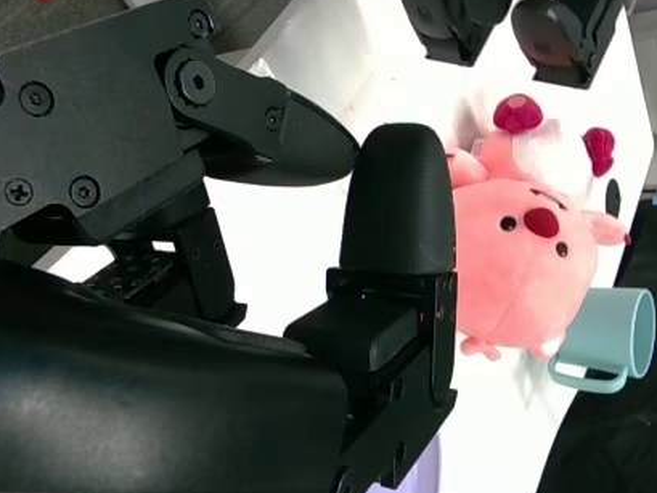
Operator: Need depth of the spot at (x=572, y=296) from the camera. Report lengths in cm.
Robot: 42.8cm.
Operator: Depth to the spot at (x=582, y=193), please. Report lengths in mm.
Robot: 457mm.
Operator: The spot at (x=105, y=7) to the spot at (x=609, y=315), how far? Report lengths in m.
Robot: 0.873m.
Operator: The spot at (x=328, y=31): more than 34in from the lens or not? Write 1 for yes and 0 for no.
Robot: 0
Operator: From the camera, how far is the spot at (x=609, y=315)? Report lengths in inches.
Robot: 21.8in.
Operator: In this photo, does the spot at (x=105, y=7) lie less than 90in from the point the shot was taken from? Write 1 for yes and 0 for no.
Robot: 1
